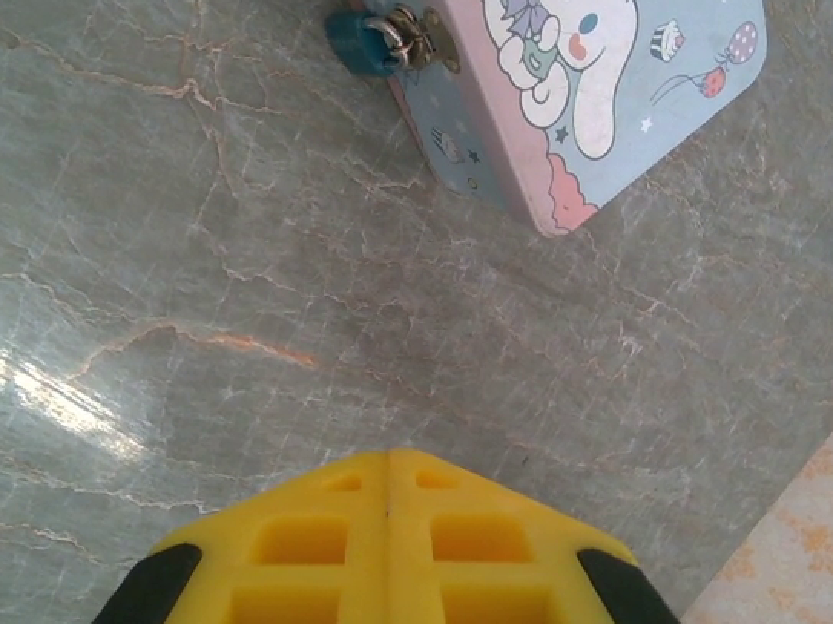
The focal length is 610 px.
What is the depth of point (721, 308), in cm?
43.3
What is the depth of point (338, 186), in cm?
26.0
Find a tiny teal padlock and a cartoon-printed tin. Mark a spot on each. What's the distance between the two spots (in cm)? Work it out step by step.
Tiny teal padlock: at (358, 36), depth ≈ 21.8 cm
Cartoon-printed tin: at (599, 13), depth ≈ 20.0 cm
Difference across the image ≈ 8.1 cm
Depth difference = 21.8 − 20.0 = 1.8 cm
Total distance = √(difference across the image² + depth difference²) = √(8.1² + 1.8²) = 8.3 cm
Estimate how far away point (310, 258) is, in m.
0.265
